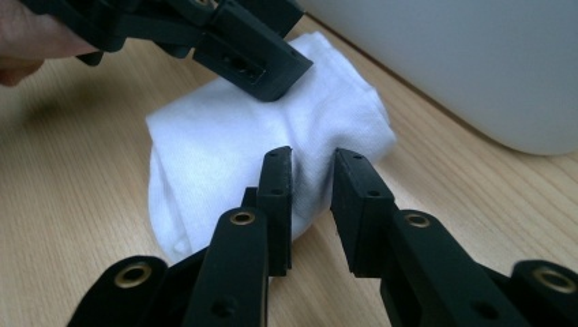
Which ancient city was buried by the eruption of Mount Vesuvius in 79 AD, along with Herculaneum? Pompeii
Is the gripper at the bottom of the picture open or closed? It is partly open, with a gap between its fingertips.
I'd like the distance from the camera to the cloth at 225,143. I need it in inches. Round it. about 5 inches
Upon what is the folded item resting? It is resting on a light wood-grain surface.
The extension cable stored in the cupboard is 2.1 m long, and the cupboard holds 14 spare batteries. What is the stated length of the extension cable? 2.1 m
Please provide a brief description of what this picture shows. Two black grippers, one at the bottom and one at the upper left beside a person's hand, are positioned at a folded white cloth on a light wood-grain surface.
